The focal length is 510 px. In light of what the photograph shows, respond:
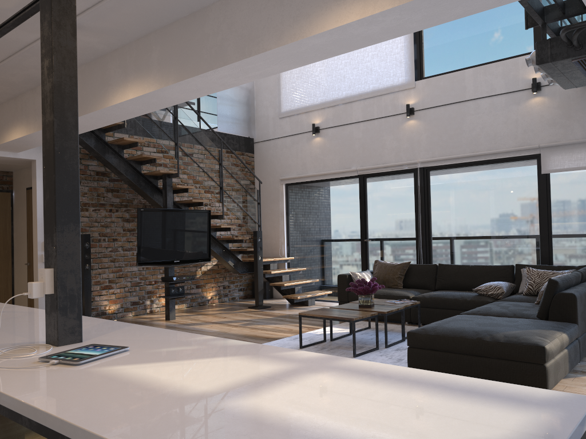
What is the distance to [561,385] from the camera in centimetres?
357

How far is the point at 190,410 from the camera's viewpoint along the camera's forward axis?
1162mm

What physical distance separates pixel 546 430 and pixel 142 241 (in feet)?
19.6

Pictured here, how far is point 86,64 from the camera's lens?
4449 mm

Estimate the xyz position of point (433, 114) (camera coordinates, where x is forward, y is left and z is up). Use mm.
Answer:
(7170, -1985, 1594)

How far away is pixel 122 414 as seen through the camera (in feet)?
3.76

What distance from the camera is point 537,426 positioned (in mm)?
1011

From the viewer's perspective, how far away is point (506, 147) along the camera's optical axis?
6536 millimetres

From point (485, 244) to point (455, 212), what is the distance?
0.60 m

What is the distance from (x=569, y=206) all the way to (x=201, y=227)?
4.76m

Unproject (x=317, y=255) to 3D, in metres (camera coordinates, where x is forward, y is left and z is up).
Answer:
(8.59, -0.41, -0.47)

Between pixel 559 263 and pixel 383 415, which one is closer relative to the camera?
pixel 383 415

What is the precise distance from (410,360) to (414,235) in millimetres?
3780

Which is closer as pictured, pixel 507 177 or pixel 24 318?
pixel 24 318

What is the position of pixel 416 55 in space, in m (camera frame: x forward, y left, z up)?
(7.36, -1.80, 2.50)

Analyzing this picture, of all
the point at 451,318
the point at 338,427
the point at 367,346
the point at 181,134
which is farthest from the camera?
the point at 181,134

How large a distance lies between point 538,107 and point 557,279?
9.57 ft

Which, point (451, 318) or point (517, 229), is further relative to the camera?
point (517, 229)

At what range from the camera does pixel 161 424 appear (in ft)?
3.52

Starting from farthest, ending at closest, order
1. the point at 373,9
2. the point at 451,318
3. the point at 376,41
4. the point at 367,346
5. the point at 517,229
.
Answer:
the point at 517,229
the point at 367,346
the point at 451,318
the point at 376,41
the point at 373,9

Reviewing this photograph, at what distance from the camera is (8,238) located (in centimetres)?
776

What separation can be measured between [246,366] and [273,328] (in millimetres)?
4634

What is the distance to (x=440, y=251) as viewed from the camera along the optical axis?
7.20 meters
